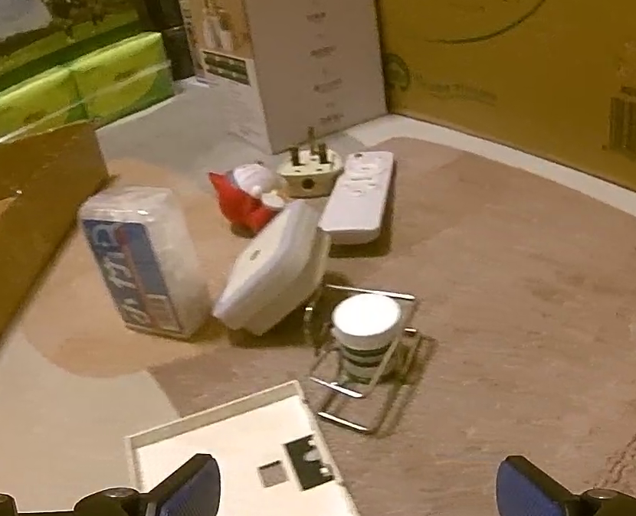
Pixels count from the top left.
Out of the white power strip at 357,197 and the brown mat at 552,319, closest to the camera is the brown mat.
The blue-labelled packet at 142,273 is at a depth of 295mm.
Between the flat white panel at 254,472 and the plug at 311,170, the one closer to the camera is the flat white panel.
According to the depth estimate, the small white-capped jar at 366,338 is 255mm from the camera.
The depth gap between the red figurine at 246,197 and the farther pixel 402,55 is 132mm.
